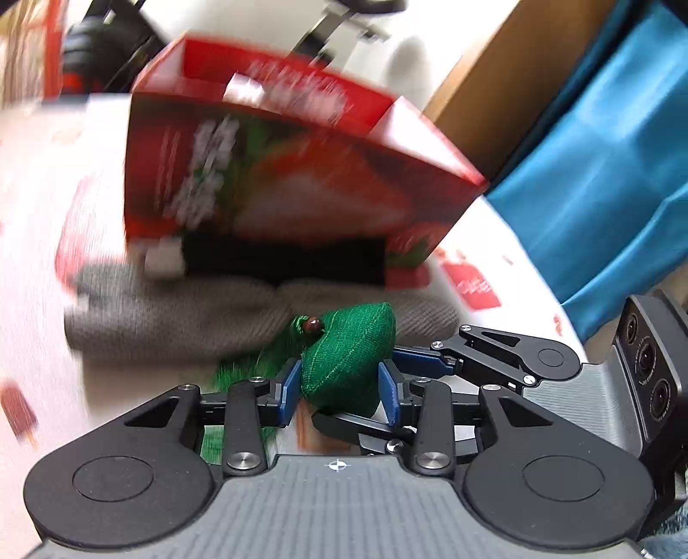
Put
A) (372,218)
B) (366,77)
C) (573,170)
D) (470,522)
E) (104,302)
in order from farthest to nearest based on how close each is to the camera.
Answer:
(366,77) > (573,170) > (372,218) > (104,302) > (470,522)

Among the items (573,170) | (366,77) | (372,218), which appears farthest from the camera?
(366,77)

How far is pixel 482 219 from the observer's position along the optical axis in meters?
0.583

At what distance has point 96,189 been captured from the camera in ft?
0.734

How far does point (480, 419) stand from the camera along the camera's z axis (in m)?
0.088

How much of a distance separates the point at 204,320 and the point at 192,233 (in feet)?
0.297

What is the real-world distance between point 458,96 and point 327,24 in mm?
406

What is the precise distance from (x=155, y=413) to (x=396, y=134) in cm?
41.8

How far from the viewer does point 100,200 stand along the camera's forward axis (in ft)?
0.722

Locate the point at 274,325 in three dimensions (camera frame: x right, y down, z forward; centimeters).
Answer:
(-4.0, 2.2, 19.7)

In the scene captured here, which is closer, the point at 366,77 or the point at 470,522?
the point at 470,522

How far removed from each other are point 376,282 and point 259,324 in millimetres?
112

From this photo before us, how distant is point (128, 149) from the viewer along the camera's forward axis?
0.522ft

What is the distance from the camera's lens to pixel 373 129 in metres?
0.429

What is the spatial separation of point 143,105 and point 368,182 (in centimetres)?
17.2

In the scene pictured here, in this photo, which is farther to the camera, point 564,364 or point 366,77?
point 366,77

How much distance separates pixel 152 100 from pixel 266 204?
11.5 centimetres

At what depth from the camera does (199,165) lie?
0.617 ft

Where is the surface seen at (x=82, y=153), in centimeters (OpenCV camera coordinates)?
(-27.5, -14.6, 23.9)

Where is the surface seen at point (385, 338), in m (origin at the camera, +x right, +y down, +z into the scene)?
(0.026, 0.027, 0.175)

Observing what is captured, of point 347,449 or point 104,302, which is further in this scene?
point 347,449

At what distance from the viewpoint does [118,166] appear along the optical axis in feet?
0.832

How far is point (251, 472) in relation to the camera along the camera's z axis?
0.189 feet
